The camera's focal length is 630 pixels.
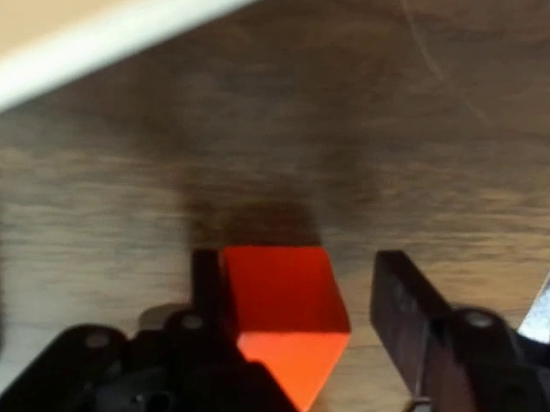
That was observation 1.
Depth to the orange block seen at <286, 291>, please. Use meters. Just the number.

0.160

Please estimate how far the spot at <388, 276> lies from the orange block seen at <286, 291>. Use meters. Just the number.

0.025

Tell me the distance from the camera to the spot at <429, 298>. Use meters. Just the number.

0.145

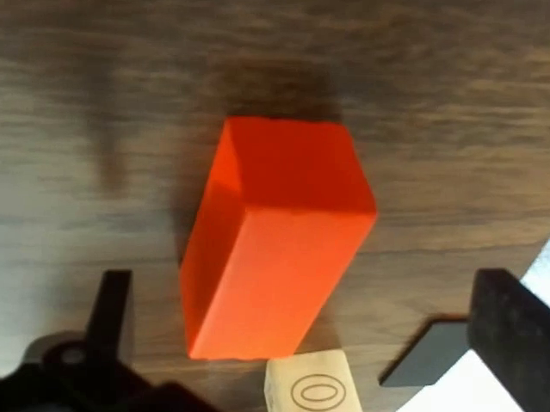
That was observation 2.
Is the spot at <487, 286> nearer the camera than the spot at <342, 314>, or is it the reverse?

spot at <487, 286>

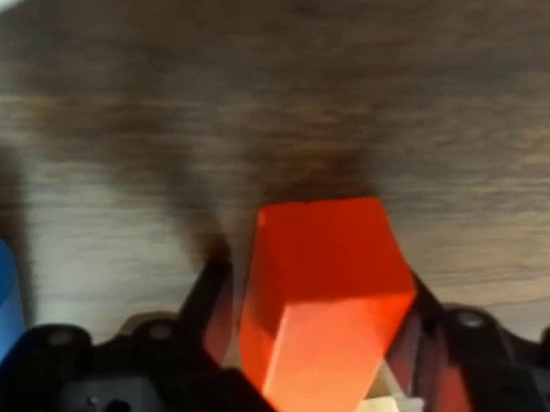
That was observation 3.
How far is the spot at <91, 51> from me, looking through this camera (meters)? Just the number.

0.110

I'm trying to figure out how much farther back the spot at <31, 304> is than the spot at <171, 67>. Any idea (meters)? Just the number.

0.043

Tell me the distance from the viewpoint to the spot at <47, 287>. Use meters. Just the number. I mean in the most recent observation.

0.155

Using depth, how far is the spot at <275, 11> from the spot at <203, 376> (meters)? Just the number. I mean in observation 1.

0.071

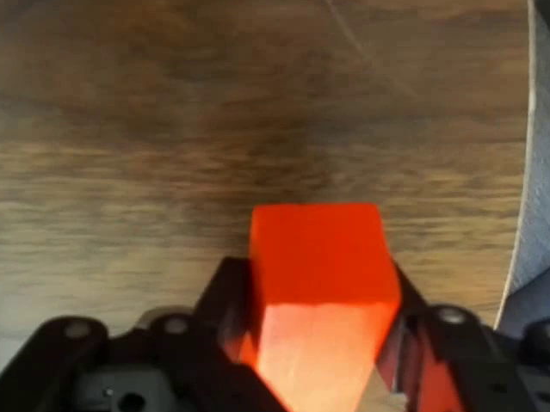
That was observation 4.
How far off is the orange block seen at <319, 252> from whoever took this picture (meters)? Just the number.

0.145

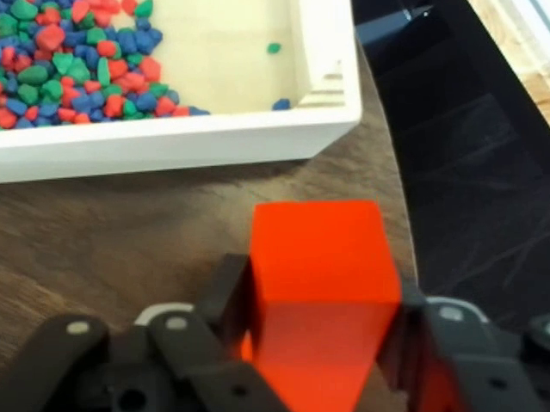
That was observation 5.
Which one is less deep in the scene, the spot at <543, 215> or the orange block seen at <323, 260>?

orange block seen at <323, 260>

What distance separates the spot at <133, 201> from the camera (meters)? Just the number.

0.233

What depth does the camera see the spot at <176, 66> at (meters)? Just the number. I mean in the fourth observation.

0.147

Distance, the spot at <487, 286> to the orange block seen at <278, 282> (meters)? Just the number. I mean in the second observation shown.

0.054

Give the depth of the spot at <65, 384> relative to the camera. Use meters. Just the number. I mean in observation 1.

0.101

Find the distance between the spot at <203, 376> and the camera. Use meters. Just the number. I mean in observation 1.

0.100

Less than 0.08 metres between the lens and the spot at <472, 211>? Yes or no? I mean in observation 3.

no

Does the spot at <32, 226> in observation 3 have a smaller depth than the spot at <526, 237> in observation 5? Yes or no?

yes

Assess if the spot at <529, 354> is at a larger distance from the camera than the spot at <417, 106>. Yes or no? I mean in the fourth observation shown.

no

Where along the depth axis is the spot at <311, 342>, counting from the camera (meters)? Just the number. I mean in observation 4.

0.145

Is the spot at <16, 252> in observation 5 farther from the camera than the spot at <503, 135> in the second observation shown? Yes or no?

yes

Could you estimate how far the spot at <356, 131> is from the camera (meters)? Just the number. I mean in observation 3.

0.139

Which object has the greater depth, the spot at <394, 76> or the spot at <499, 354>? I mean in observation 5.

spot at <394, 76>

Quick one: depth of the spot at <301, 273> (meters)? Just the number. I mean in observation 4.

0.140

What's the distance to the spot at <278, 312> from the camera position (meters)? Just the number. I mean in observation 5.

0.148

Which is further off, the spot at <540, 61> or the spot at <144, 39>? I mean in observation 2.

spot at <540, 61>

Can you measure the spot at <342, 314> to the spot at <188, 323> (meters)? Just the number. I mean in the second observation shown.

0.076

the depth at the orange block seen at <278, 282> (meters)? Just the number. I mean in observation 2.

0.140

